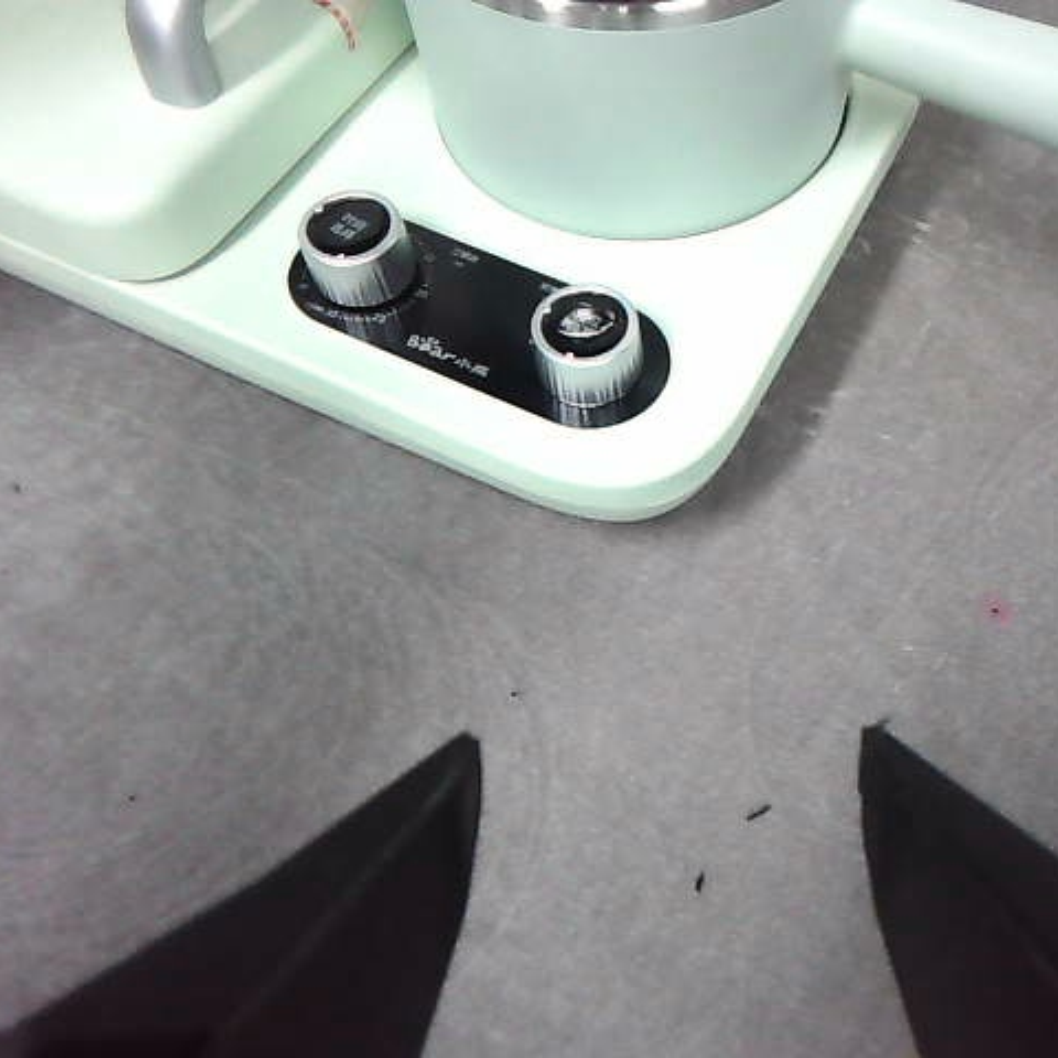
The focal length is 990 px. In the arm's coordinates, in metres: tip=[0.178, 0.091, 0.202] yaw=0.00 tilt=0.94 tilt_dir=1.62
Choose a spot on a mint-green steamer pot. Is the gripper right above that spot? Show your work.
Mint-green steamer pot: pixel (631, 120)
Where the gripper would land: (707, 989)
Error right in the image ≈ -0.016 m
Error up in the image ≈ 0.222 m
Image right, in the arm's axes = (cos(yaw), sin(yaw)) = (cos(0.00), sin(0.00)) = (1.000, 0.000)
Image up, in the arm's axes = (-sin(yaw), cos(yaw)) = (0.000, 1.000)
Move = error right × image right + error up × image up = -0.016 × (1.000, 0.000) + 0.222 × (0.000, 1.000) = (-0.016, 0.222) m
Goal = tip + move = (0.178, 0.091) + (-0.016, 0.222) = (0.162, 0.313) m
Distance to move = √((-0.016)² + 0.222²) = 0.223 m
Lined up (within 0.02 m)? 0.223 ≥ 0.02, so no
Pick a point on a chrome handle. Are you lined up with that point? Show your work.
Chrome handle: pixel (166, 65)
Where the gripper would land: (707, 989)
Error right in the image ≈ -0.162 m
Error up in the image ≈ 0.249 m
Image right, in the arm's axes = (cos(yaw), sin(yaw)) = (cos(0.00), sin(0.00)) = (1.000, 0.000)
Image up, in the arm's axes = (-sin(yaw), cos(yaw)) = (0.000, 1.000)
Move = error right × image right + error up × image up = -0.162 × (1.000, 0.000) + 0.249 × (0.000, 1.000) = (-0.162, 0.249) m
Goal = tip + move = (0.178, 0.091) + (-0.162, 0.249) = (0.016, 0.340) m
Distance to move = √((-0.162)² + 0.249²) = 0.297 m
Lined up (within 0.02 m)? 0.297 ≥ 0.02, so no
